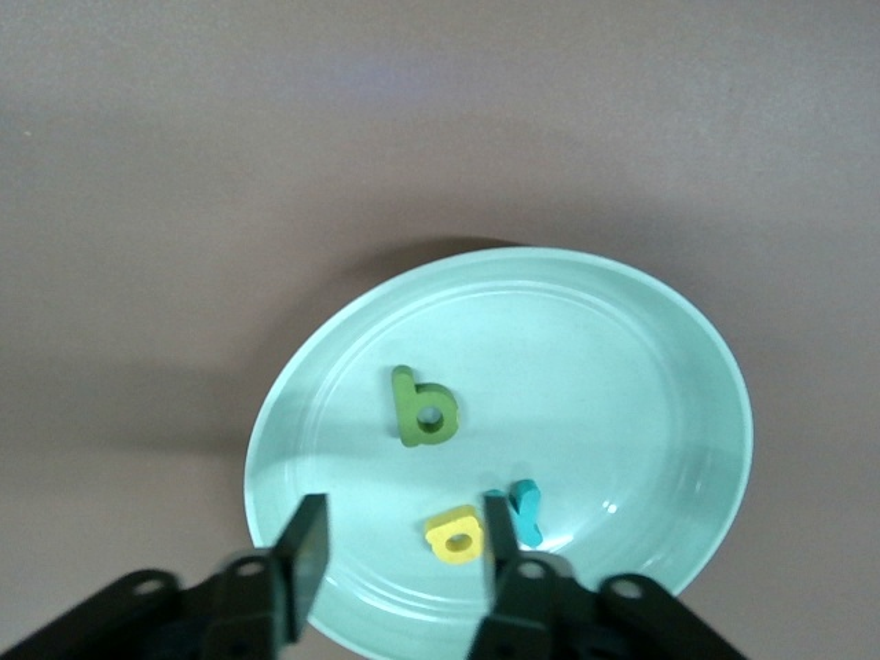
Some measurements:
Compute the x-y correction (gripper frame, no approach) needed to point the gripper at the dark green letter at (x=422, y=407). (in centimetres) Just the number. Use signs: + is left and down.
[-0.3, -2.4]

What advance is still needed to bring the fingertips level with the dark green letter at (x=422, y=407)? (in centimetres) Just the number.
5.1

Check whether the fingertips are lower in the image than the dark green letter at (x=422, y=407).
yes

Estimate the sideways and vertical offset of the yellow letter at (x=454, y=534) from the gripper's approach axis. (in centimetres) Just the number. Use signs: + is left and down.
[-1.6, 3.6]

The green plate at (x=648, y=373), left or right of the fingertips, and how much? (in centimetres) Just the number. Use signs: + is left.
-9.4

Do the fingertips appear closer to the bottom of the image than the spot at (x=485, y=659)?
no

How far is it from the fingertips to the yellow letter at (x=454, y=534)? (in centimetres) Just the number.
7.5

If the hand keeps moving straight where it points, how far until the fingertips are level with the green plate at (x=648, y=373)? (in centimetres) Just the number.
5.4

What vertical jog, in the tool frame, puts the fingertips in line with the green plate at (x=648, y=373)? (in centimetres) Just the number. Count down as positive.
-3.7

